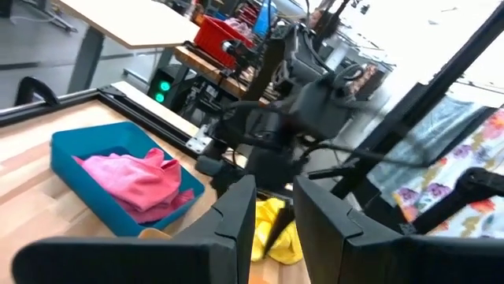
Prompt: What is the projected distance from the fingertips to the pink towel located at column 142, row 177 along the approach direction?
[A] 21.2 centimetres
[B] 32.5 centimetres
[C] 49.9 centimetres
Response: B

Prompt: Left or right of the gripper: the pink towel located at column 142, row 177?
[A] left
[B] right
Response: A

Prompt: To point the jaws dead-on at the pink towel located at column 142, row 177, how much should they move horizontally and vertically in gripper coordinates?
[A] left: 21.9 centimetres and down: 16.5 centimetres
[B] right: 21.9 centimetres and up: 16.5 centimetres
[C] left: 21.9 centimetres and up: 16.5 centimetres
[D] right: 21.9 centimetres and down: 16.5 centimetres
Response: A

